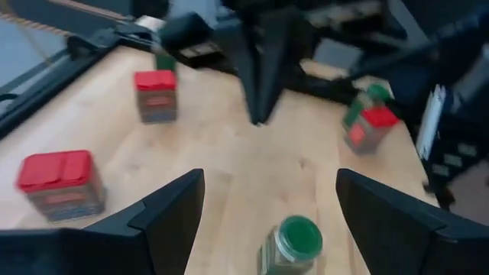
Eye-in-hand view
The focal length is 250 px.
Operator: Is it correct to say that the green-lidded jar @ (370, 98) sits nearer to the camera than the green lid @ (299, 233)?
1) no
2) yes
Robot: 1)
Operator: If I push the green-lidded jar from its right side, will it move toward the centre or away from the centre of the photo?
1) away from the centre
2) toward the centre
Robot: 2)
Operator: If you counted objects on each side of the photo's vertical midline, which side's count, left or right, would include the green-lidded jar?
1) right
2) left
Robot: 1)
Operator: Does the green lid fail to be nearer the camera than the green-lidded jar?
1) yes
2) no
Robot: 2)
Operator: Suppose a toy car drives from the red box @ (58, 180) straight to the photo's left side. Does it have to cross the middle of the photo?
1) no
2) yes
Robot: 1)
